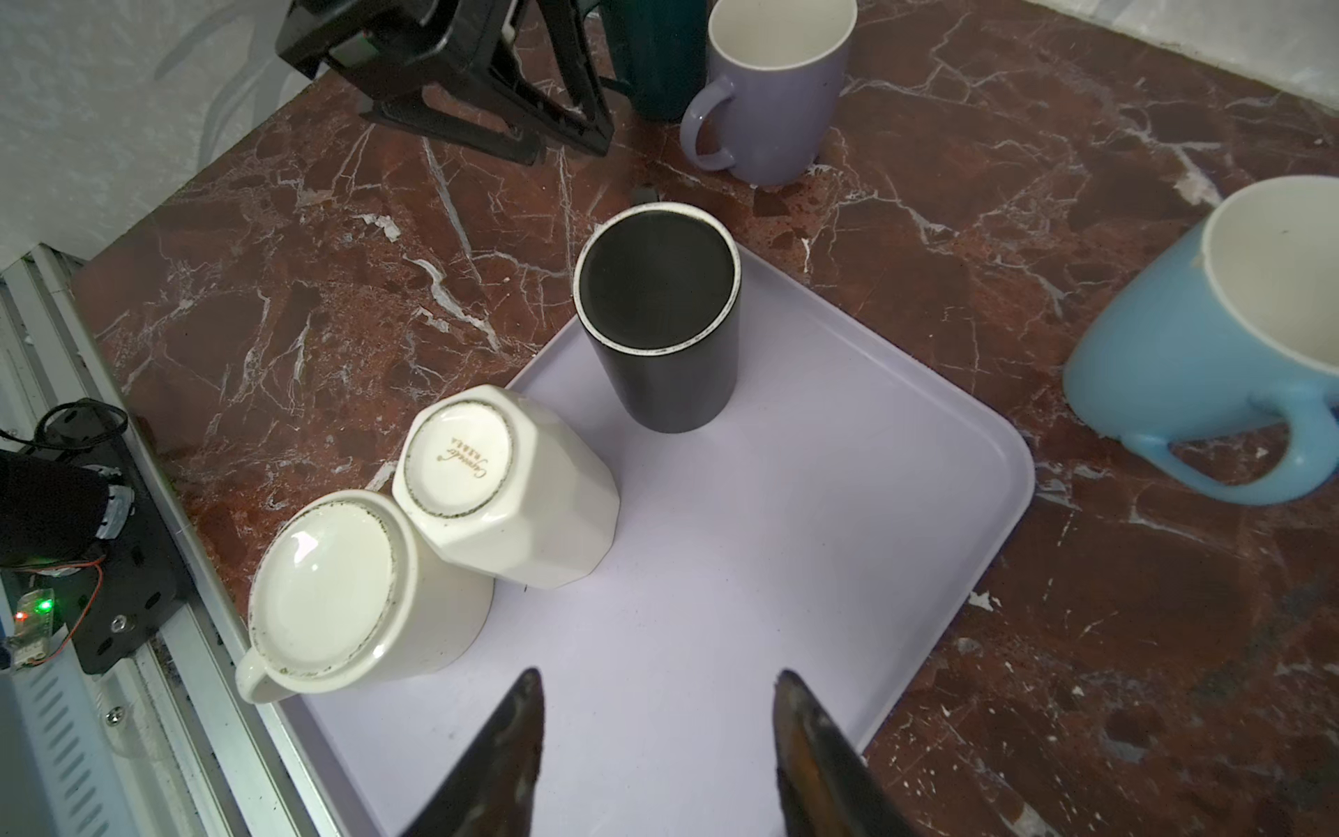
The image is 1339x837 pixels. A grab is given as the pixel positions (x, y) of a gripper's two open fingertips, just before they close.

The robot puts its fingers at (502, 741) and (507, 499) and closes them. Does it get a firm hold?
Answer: No

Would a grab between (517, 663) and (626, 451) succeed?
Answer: No

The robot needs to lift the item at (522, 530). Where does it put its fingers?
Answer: [[448, 580], [560, 393]]

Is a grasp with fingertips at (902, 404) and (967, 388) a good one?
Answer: Yes

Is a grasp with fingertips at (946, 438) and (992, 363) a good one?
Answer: No

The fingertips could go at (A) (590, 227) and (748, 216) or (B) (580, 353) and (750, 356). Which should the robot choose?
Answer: B

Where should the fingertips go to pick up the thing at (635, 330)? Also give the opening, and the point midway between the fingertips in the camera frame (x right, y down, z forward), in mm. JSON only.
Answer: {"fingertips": [[586, 344], [748, 304]], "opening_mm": 90, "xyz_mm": [7, -49, 255]}

